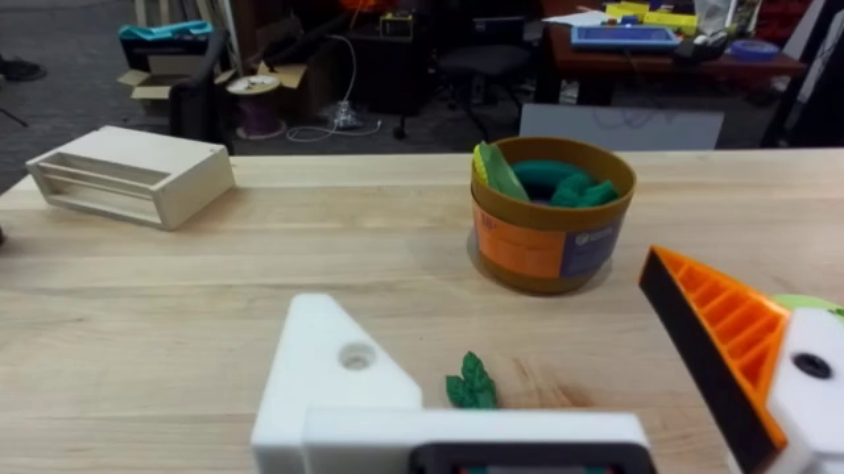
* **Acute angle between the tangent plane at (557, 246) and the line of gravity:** 6°
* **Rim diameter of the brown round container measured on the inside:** 13.1 centimetres
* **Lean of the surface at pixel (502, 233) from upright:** 5°
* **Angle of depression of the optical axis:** 35°
